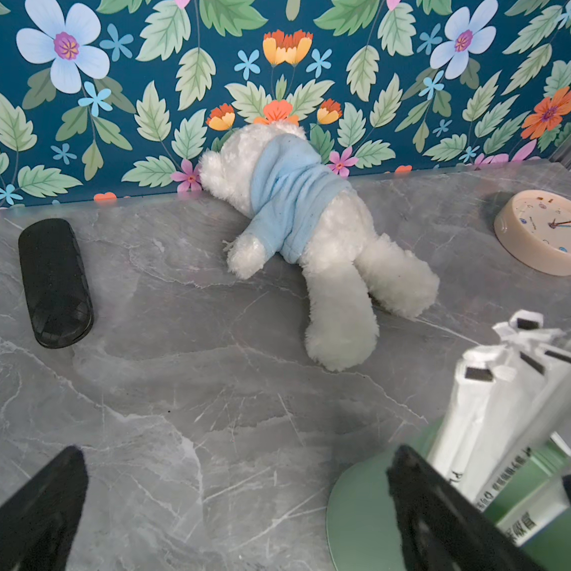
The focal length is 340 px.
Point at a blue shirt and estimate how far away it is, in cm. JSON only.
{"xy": [295, 185], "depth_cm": 36.9}
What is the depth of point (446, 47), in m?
0.447
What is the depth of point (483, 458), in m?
0.159
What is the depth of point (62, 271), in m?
0.371
